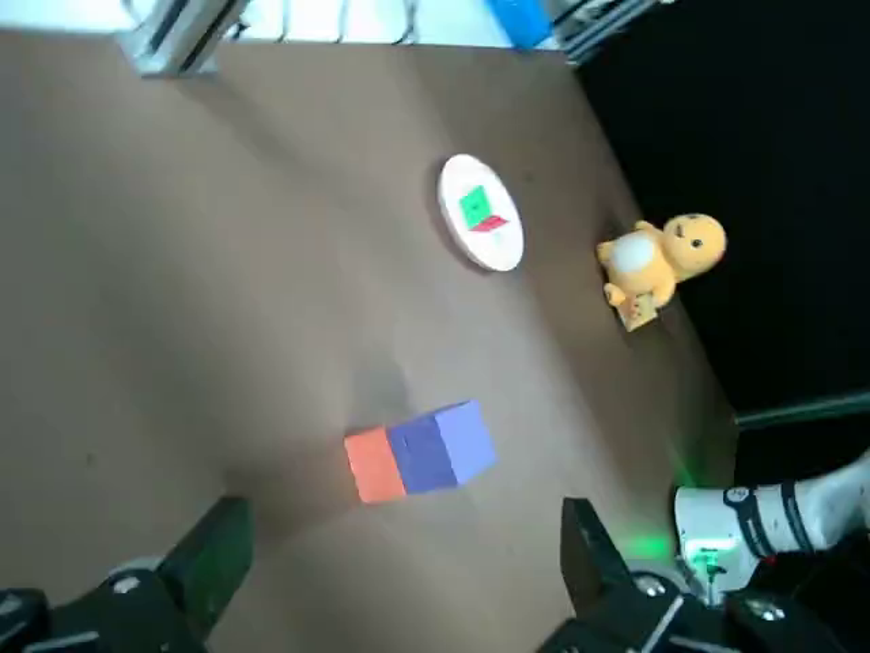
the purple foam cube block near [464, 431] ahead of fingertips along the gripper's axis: 0.28 m
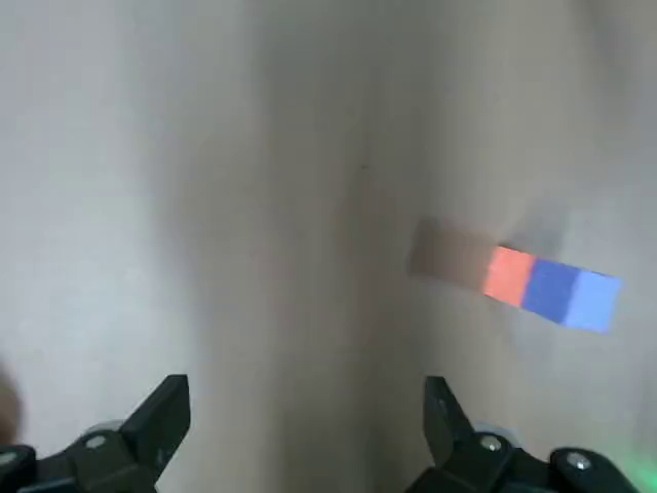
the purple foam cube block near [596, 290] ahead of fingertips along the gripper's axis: 0.25 m
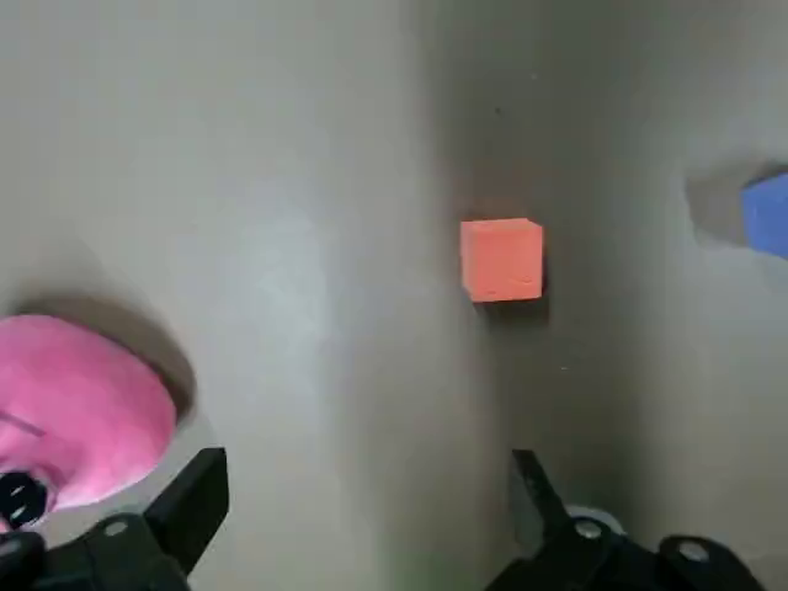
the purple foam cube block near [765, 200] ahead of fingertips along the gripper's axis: 0.28 m
